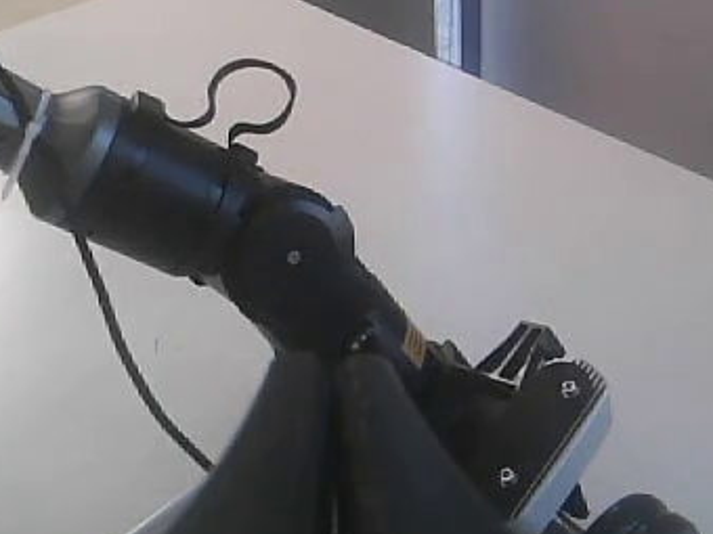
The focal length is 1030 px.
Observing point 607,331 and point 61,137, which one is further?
point 607,331

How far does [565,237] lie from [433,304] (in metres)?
0.13

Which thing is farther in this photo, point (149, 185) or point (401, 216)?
point (401, 216)

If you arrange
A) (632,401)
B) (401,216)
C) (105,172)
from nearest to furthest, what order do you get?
1. (105,172)
2. (632,401)
3. (401,216)

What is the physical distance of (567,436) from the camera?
435mm

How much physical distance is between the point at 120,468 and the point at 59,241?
0.854ft

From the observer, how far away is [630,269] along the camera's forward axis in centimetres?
78.4

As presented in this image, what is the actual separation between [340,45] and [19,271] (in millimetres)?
440

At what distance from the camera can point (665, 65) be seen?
1443mm

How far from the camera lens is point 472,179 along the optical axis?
2.916 feet

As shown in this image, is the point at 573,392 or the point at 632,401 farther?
the point at 632,401

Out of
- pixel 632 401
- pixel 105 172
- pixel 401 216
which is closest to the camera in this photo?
pixel 105 172

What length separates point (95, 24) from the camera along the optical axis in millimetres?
1192

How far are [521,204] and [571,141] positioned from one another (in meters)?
0.11

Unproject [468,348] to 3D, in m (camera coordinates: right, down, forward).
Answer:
(0.077, 0.056, 0.728)

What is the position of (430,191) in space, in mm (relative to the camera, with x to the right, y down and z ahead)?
(63, -64, 879)

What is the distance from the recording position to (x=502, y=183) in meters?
0.88

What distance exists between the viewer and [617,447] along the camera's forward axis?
0.66 m

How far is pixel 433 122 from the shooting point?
3.167 ft

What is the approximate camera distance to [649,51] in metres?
1.45

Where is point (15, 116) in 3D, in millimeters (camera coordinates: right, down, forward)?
(-127, -56, 378)

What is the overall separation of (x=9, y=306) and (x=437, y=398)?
0.46 metres

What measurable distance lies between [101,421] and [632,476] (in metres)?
0.34
